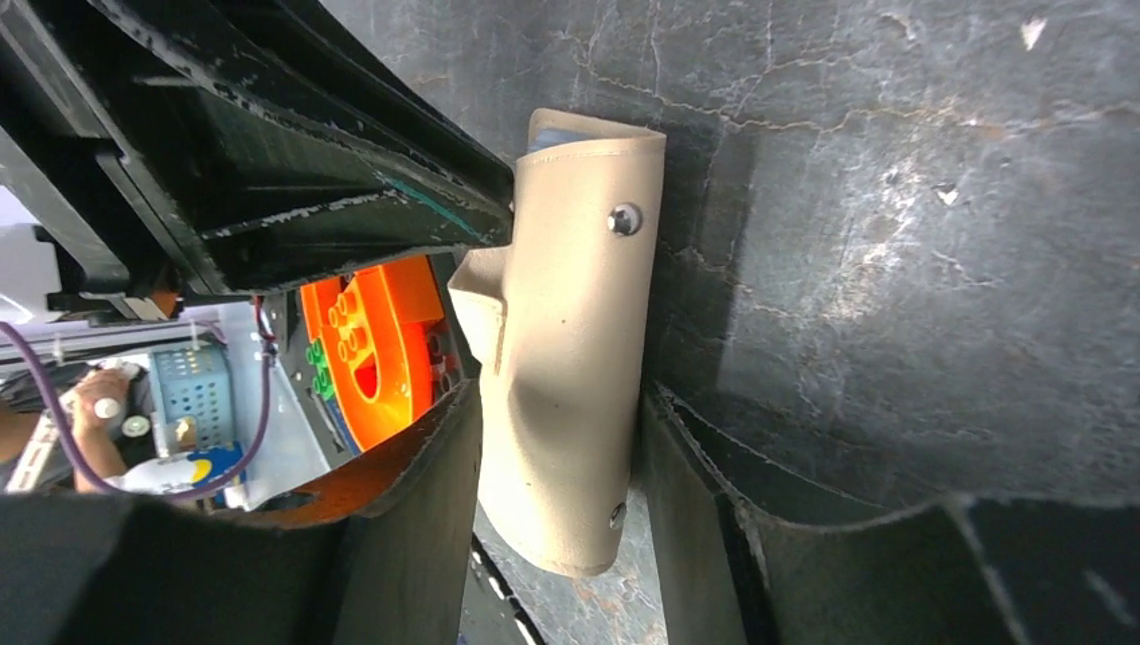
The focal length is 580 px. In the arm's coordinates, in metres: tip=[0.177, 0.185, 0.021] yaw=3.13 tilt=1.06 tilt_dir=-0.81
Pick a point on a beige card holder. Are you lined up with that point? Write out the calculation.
Beige card holder: pixel (551, 292)
Where the gripper would land if it went straight down: (560, 389)
Offset right in the image ≈ 0.009 m
Offset up in the image ≈ 0.027 m
Image right, in the arm's axes = (cos(yaw), sin(yaw)) = (cos(3.13), sin(3.13)) = (-1.000, 0.012)
Image up, in the arm's axes = (-sin(yaw), cos(yaw)) = (-0.012, -1.000)
Move = offset right × image right + offset up × image up = 0.009 × (-1.000, 0.012) + 0.027 × (-0.012, -1.000) = (-0.009, -0.027) m
Goal = tip + move = (0.177, 0.185) + (-0.009, -0.027) = (0.168, 0.158) m
Length of the move = √((-0.009)² + (-0.027)²) = 0.028 m
Lined up (within 0.02 m)? 0.028 ≥ 0.02, so no
